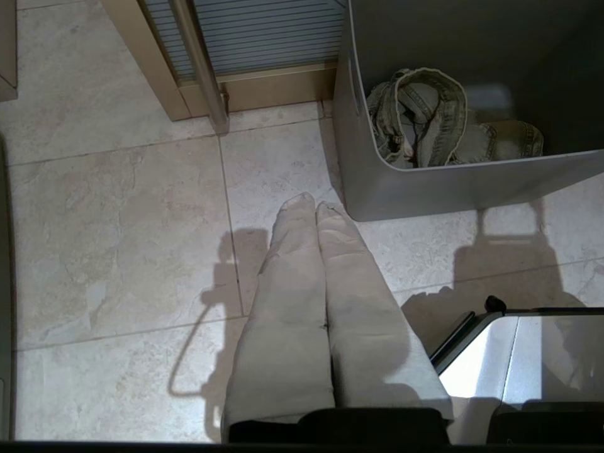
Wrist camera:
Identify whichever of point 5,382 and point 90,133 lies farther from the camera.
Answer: point 90,133
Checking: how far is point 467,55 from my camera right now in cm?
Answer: 72.0 cm
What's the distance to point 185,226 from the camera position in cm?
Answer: 73.4 cm
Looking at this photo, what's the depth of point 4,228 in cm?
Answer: 68.4 cm
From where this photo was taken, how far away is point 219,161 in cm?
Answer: 76.4 cm
